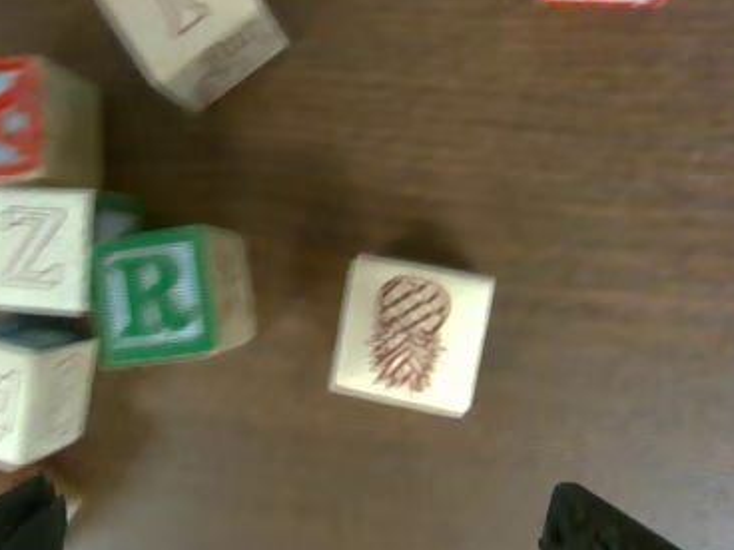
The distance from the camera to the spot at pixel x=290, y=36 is 18 centimetres.
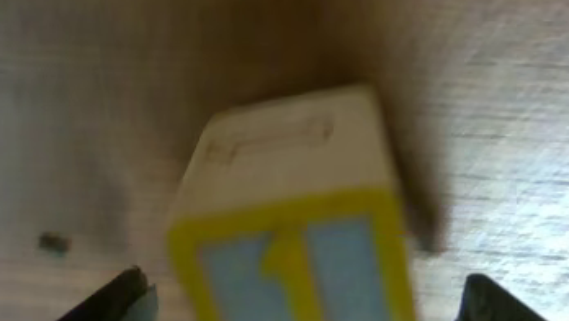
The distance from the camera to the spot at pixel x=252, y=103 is 9 centimetres.
